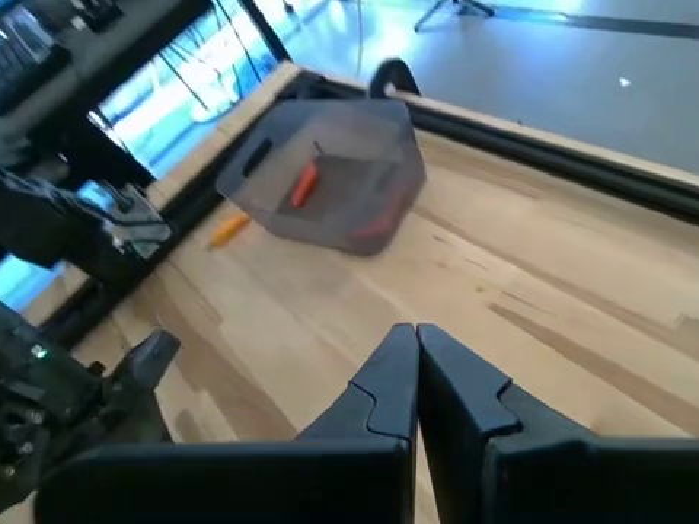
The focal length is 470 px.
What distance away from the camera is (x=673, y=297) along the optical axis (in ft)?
1.039

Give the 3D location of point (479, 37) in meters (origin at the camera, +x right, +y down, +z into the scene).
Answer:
(0.607, -1.045, 2.160)

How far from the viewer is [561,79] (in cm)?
175.5

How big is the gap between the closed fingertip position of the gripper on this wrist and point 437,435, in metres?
0.027

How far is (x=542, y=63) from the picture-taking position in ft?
6.095

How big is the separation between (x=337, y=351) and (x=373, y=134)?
0.808 feet

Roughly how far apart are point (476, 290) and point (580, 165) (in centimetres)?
14.1

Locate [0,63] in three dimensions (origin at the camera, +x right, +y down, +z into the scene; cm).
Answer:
(-64.5, -36.9, 91.1)

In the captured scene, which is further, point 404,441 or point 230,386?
point 230,386

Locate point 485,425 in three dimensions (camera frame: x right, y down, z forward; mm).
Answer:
(18, 22, 62)

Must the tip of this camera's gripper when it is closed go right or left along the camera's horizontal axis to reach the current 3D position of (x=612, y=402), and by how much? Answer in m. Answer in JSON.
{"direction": "right", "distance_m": 0.156}

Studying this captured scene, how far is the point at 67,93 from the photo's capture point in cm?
77.2

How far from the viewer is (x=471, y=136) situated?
485 mm

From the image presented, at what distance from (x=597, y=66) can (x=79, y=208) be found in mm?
1823

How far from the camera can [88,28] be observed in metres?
0.864

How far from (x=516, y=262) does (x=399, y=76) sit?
1.048 ft

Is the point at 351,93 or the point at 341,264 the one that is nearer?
the point at 341,264

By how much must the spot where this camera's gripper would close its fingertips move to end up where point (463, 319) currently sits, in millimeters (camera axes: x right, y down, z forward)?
(77, 28, 275)

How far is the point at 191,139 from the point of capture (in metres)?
2.765

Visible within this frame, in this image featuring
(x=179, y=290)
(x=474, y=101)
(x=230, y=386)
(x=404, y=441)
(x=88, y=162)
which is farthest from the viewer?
(x=474, y=101)

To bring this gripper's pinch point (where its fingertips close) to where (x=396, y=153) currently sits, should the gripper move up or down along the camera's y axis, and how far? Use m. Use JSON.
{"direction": "up", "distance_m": 0.120}

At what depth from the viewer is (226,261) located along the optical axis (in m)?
0.573

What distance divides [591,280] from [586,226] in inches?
2.05

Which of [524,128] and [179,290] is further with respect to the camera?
[179,290]

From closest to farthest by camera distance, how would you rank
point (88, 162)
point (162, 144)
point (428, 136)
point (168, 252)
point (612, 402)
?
point (612, 402) → point (428, 136) → point (168, 252) → point (88, 162) → point (162, 144)

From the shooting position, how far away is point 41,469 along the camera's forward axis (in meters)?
0.307

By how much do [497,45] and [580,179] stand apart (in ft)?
6.345
